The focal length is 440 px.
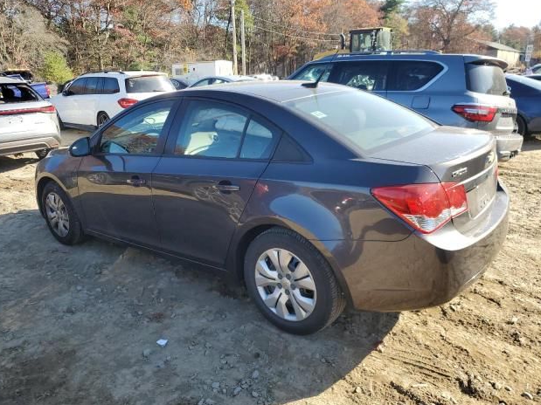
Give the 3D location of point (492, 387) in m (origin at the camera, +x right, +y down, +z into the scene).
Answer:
(1.21, 1.01, 2.43)

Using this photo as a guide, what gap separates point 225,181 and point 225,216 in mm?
233

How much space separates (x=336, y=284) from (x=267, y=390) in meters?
0.72

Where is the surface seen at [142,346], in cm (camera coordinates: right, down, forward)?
(-84, 94, 291)

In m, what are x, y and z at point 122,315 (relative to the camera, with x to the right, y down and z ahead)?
(-1.09, 0.83, 3.27)

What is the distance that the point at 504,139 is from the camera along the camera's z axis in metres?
6.09

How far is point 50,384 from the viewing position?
8.48 ft

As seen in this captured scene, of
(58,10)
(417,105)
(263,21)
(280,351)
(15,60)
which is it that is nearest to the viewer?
(280,351)

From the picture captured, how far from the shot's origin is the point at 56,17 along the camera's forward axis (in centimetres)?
3203

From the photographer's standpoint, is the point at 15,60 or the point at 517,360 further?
the point at 15,60

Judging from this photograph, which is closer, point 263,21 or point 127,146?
point 127,146

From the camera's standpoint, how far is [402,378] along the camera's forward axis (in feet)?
8.32

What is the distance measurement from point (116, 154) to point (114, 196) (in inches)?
14.1

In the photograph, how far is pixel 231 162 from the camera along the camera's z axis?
2998mm

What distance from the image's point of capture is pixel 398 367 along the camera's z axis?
104 inches

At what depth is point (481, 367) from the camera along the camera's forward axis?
2590 millimetres

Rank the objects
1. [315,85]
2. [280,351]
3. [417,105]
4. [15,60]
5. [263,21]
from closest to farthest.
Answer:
[280,351]
[315,85]
[417,105]
[15,60]
[263,21]

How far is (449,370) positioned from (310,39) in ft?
186

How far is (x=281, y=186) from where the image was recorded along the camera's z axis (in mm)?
2693

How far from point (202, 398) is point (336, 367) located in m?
0.80

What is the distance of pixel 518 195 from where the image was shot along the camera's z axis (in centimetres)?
581

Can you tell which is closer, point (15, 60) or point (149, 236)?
point (149, 236)

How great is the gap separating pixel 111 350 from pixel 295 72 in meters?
5.85
